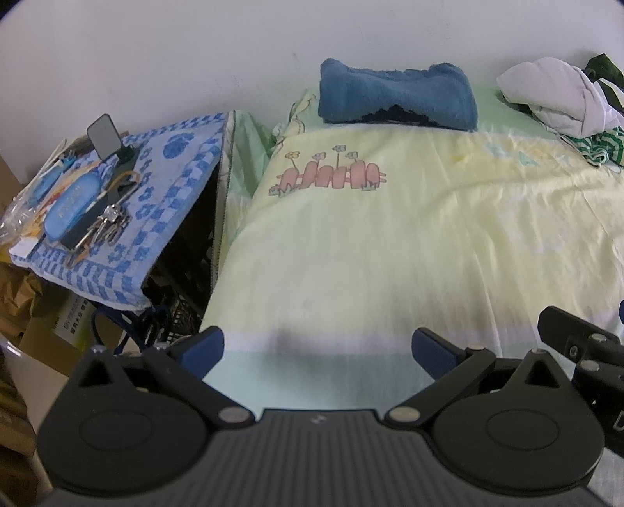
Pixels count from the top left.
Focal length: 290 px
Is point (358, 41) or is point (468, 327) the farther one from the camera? point (358, 41)
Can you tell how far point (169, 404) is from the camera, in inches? 2.3
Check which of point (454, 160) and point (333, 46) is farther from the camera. point (333, 46)
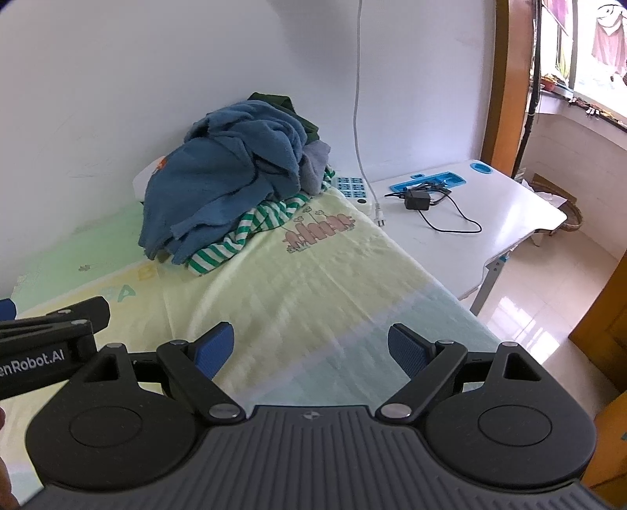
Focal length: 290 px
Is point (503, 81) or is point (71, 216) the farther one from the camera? point (503, 81)
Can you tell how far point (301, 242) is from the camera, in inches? 18.2
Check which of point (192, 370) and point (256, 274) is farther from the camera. point (256, 274)
